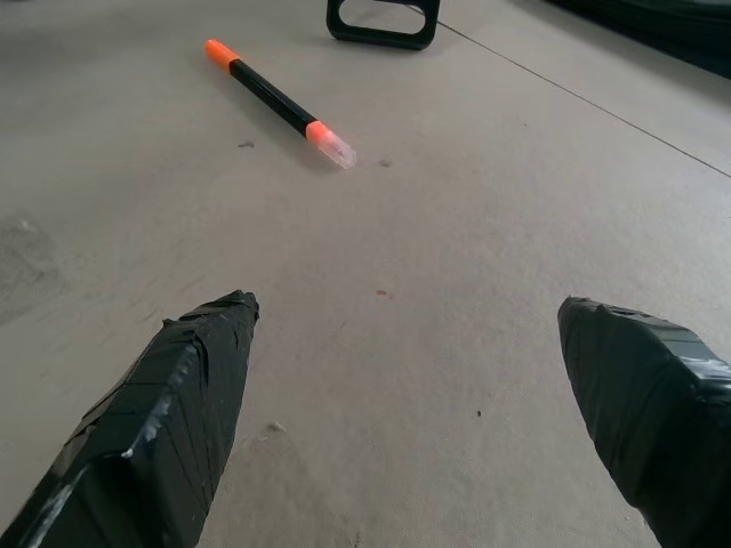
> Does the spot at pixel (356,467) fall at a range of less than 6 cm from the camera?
No
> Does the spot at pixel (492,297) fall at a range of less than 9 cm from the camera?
No
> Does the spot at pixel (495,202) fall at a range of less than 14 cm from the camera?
No
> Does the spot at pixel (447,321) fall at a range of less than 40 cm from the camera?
Yes
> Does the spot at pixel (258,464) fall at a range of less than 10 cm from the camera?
No
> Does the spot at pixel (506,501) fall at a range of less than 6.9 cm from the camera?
No
